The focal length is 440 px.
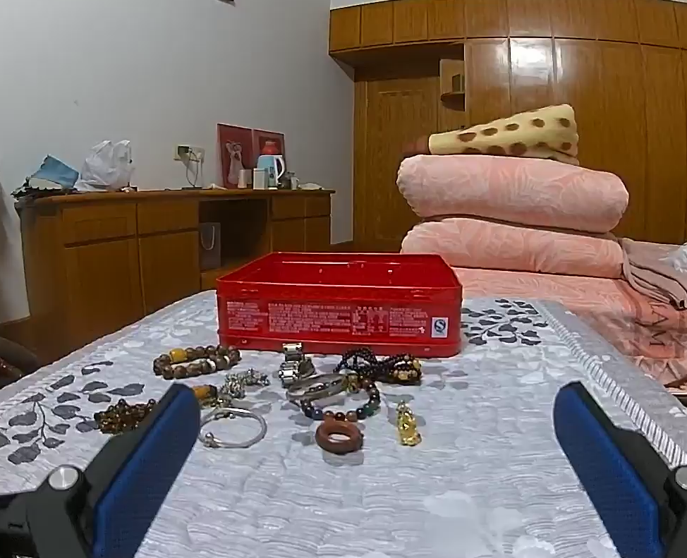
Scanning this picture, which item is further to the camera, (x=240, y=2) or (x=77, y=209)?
(x=240, y=2)

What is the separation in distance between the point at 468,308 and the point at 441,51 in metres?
3.713

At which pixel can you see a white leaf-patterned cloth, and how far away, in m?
(376, 545), 0.169 m

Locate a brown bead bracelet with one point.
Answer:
[196, 360]

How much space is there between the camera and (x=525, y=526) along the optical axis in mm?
171

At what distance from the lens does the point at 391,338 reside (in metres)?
0.410

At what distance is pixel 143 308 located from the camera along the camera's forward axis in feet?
5.913

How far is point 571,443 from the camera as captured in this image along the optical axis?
0.308ft

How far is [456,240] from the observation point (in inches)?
45.20

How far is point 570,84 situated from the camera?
2.905 m

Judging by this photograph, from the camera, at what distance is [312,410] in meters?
0.299

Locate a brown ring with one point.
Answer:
(338,434)

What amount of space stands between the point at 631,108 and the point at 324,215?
2.626 m

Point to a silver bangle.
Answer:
[233, 427]

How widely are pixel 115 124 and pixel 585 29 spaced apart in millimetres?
3531

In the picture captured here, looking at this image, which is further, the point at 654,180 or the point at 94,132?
the point at 654,180

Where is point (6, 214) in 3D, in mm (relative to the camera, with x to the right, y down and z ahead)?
(-1554, -279, 1526)

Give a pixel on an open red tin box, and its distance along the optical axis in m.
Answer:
[338, 314], 0.412 m

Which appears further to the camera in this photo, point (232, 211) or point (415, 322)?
point (232, 211)

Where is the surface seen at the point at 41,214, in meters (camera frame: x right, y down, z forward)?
(-1.268, -0.254, 1.474)

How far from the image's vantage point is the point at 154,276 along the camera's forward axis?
1.847 meters

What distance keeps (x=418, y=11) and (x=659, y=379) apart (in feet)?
12.203
